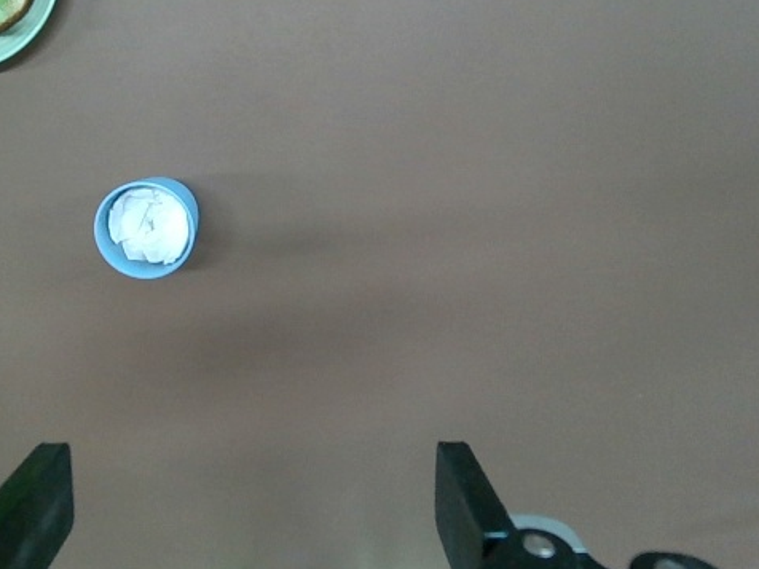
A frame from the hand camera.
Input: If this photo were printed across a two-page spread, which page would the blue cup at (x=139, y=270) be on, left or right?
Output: left
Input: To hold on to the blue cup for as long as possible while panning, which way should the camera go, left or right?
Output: left
